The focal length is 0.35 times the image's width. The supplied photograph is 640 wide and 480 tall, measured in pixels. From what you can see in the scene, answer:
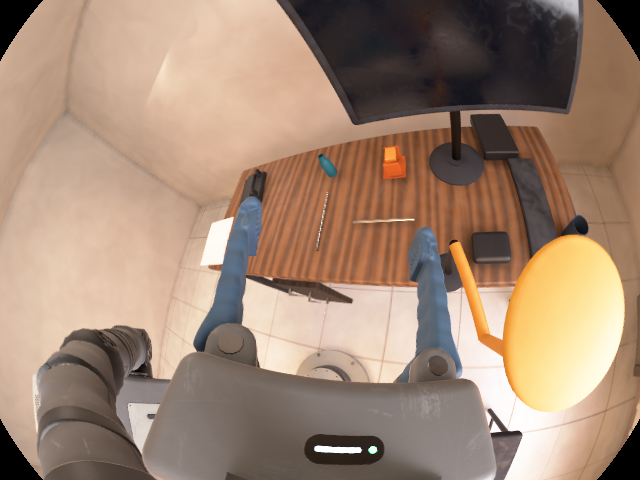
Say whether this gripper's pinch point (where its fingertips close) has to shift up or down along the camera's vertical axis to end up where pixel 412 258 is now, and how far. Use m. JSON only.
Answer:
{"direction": "down", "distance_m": 0.024}

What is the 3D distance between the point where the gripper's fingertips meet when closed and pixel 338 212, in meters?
0.69

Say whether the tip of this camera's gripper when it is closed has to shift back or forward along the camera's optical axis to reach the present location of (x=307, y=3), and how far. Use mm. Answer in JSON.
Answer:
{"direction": "forward", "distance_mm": 26}

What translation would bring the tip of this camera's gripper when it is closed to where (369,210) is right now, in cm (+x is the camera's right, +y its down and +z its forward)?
(16.6, -9.8, 61.4)

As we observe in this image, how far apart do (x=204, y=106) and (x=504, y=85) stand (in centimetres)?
179.6

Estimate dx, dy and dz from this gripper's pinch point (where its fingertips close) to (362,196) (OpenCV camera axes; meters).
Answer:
(0.148, -0.158, 0.653)

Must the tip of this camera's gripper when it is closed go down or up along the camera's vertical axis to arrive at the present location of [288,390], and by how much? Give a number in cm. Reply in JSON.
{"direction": "down", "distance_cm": 4.8}

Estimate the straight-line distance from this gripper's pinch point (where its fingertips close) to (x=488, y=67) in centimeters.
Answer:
40.9

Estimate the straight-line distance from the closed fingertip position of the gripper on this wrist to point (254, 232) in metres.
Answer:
0.07

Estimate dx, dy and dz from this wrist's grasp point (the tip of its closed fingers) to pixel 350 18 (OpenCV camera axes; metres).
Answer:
(0.033, -0.340, 0.045)

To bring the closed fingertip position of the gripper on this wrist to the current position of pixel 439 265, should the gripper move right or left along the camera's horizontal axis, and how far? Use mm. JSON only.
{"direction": "right", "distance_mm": 64}

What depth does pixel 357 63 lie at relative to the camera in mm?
303

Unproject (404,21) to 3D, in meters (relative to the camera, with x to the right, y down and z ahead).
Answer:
(0.132, -0.341, 0.205)

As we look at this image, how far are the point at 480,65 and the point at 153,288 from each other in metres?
3.42

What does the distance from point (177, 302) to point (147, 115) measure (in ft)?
7.51

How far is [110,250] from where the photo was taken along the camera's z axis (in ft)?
5.99

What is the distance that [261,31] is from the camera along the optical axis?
2.561 ft

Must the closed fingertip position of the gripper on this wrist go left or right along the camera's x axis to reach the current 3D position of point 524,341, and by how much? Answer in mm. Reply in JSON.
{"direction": "right", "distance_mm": 103}

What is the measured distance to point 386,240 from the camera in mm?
713

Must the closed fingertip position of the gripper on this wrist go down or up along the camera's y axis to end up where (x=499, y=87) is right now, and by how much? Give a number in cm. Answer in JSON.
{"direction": "up", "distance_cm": 27.6}
